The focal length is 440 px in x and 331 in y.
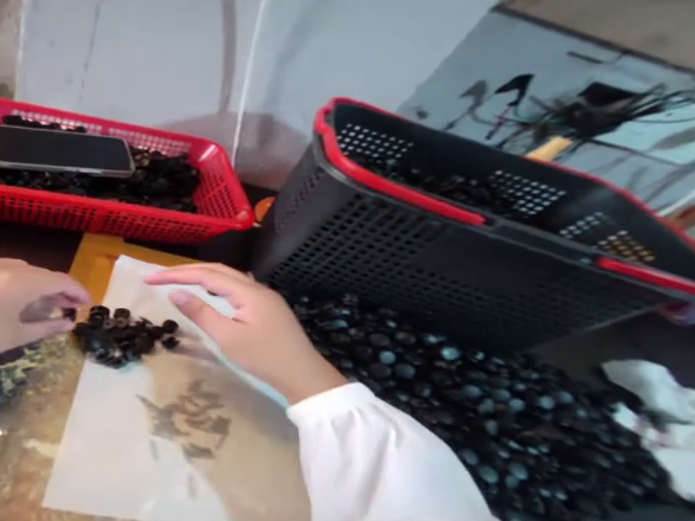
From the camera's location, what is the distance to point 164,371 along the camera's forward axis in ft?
1.033

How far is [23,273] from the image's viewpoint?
0.682 feet

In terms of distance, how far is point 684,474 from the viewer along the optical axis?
0.560m

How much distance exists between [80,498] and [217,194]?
41.3 cm

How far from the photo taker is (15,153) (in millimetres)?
685

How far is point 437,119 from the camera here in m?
0.786

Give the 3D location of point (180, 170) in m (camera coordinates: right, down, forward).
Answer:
(-0.198, -0.156, 0.539)

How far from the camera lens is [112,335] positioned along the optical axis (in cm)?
30.3

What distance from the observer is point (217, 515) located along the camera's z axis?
0.257 meters

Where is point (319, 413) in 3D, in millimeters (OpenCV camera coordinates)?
(-15, 121, 276)

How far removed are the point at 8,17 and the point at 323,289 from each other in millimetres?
617

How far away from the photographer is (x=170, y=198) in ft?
1.662

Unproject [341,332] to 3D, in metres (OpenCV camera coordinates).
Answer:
(-0.005, 0.087, 0.437)

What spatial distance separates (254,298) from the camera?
0.294 metres

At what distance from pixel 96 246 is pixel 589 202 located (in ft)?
1.775

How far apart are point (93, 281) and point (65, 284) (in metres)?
0.121
